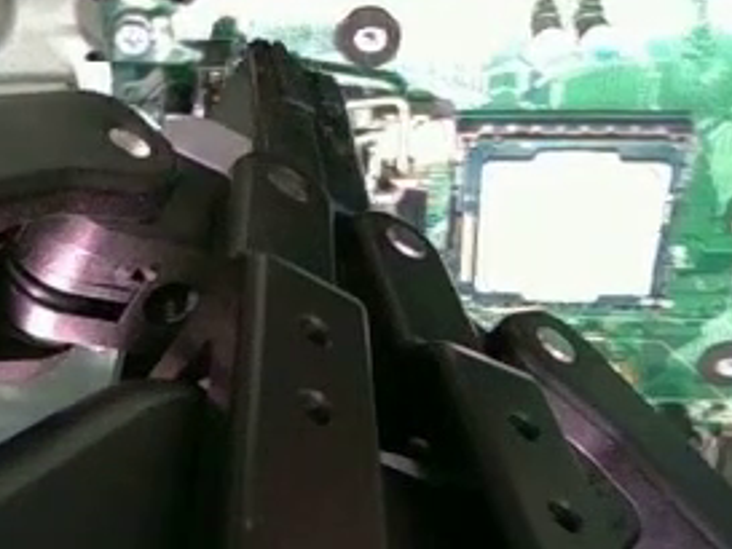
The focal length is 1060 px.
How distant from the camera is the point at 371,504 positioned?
0.259 ft

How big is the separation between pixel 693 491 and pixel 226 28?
118 millimetres

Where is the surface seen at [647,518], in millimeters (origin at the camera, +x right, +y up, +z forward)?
(27, -23, 110)

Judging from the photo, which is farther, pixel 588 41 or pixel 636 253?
pixel 636 253

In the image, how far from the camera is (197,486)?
0.265ft

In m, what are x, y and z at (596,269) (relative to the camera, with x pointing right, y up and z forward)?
(0.044, 0.002, 0.218)

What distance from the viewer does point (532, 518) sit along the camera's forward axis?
0.087 m

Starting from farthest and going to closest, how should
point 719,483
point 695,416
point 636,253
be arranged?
point 695,416 > point 636,253 > point 719,483

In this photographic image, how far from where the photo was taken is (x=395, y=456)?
103 millimetres

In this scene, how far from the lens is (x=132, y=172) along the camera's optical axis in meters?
0.106

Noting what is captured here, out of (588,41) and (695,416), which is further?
(695,416)

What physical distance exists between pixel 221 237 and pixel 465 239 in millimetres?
107

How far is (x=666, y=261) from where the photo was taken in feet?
0.721

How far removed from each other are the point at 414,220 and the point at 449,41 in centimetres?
3.8

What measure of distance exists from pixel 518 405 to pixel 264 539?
3.9 cm

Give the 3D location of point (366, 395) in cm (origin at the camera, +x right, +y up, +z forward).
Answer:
(0.0, -1.0, 9.1)

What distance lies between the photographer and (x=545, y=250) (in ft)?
0.705

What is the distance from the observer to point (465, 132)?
20.3 centimetres

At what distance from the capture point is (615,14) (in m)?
0.191

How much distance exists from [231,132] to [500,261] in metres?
0.090

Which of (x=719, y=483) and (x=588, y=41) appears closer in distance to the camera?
(x=719, y=483)

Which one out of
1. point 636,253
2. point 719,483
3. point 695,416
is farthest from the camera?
point 695,416

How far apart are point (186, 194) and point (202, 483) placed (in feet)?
0.156
